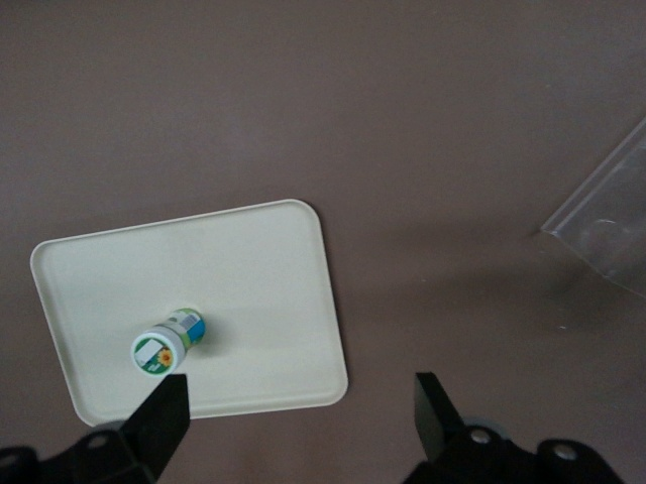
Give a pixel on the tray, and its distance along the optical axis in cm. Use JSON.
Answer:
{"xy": [252, 273], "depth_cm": 48.7}

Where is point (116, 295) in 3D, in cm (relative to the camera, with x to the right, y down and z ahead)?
(-27.9, 7.1, 51.1)

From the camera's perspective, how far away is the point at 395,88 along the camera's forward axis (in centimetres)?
43.5

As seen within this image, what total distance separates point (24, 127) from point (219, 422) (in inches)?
18.08

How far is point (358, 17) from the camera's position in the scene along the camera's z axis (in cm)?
42.5

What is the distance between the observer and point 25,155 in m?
0.490

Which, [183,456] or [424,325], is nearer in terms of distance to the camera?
[424,325]

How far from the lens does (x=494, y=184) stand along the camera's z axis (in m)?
0.443

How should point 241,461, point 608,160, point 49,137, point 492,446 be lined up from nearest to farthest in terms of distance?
point 492,446 < point 608,160 < point 49,137 < point 241,461

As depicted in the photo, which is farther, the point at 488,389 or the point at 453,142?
the point at 488,389

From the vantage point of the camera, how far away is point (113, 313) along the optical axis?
0.516 m

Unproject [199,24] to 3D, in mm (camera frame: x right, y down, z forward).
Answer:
(-147, -250, 442)

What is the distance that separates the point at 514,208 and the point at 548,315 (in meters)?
0.138

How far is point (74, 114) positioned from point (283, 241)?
0.302m

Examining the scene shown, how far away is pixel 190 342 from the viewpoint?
464mm

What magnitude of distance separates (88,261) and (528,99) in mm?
571

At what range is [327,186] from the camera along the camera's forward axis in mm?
461

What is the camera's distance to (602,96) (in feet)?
1.365
